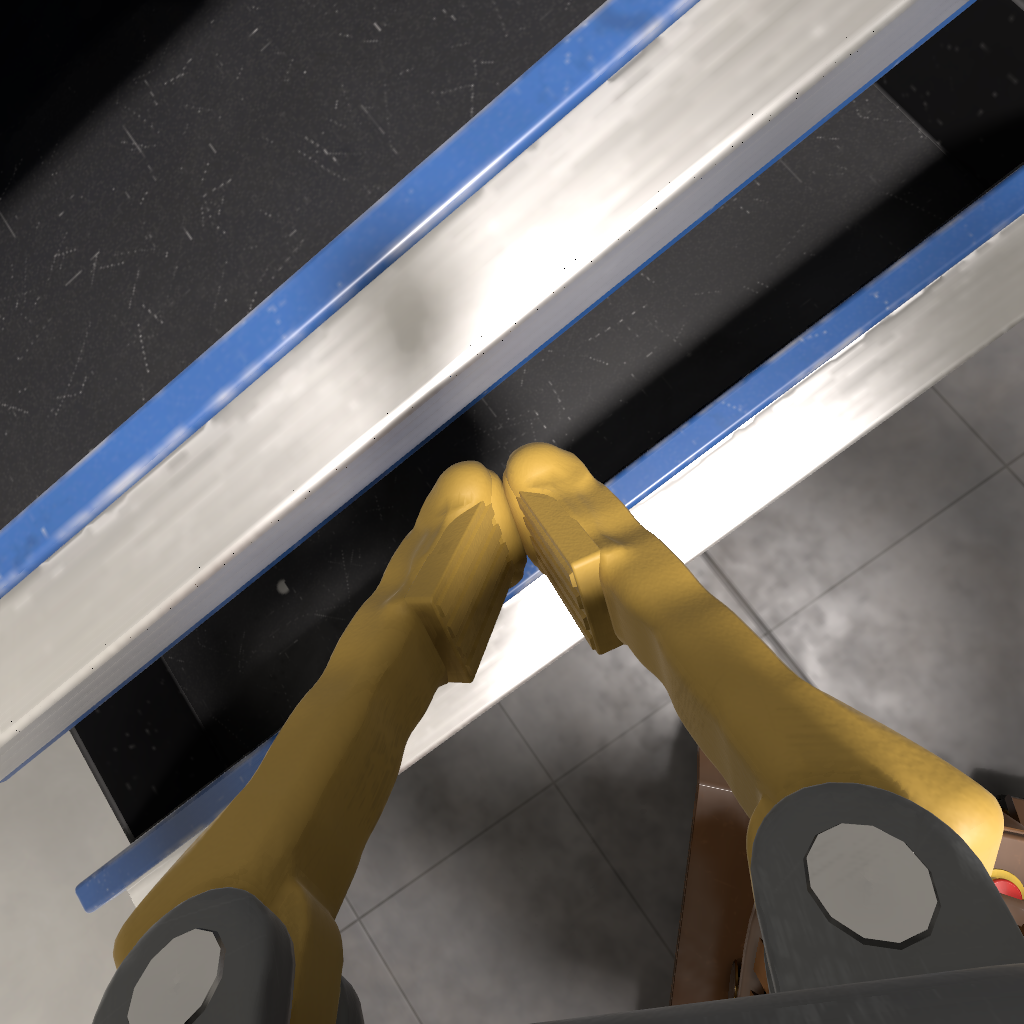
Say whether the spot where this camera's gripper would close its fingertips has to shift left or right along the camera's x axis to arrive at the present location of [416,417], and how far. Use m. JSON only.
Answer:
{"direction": "left", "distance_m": 0.026}

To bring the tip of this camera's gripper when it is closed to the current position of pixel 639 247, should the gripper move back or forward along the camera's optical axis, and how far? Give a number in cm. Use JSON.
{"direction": "forward", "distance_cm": 1.8}

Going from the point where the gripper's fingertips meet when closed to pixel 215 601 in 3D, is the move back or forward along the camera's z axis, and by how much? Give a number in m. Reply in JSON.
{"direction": "forward", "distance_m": 0.042}

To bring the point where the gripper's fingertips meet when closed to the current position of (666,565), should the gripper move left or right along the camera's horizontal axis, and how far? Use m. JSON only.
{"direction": "right", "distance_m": 0.023}

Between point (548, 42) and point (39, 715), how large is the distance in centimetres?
32.2

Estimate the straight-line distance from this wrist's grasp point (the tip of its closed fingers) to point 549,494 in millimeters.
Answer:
23

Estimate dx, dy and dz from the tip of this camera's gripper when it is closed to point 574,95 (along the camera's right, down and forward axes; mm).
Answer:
(15, -100, 10)

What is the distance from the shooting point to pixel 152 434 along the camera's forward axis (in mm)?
161

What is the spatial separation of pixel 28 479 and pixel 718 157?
0.346 meters

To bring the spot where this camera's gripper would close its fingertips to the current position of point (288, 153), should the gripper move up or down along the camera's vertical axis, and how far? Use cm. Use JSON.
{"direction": "up", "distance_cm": 17.2}

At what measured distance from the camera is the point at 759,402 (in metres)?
0.254

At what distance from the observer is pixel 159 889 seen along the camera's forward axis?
7.0 cm

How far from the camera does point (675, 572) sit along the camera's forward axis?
0.290ft

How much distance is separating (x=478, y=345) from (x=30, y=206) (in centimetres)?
32.4

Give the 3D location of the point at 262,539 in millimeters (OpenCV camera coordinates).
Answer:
(-68, 7, 161)

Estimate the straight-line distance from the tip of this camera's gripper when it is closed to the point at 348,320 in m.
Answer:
0.068

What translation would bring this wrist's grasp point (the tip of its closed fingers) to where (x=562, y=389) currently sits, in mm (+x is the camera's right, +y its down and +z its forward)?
(32, -77, 249)

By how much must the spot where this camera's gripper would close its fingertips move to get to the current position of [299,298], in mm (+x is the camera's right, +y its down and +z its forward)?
(-56, -54, 20)

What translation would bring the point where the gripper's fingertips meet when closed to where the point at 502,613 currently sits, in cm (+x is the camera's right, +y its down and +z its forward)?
(-0.5, 4.8, 13.5)

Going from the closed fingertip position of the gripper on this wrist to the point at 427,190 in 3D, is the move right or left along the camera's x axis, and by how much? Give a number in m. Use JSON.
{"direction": "left", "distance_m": 0.022}
